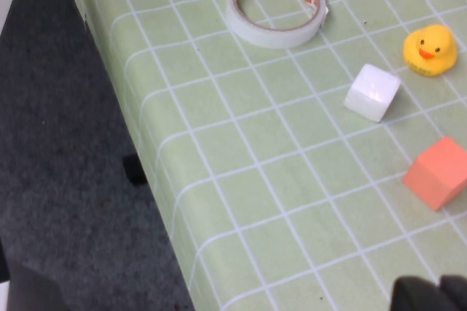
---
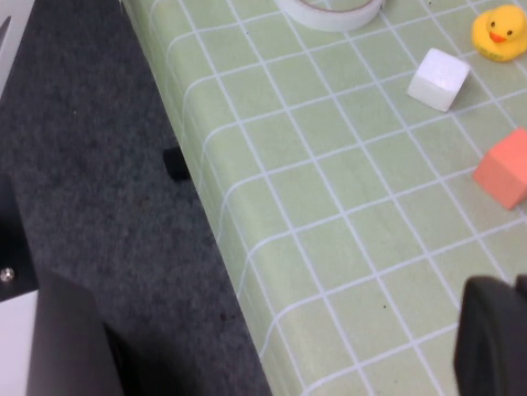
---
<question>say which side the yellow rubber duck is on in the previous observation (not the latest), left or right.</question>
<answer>Right</answer>
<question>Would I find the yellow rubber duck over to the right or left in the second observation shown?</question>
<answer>Right</answer>
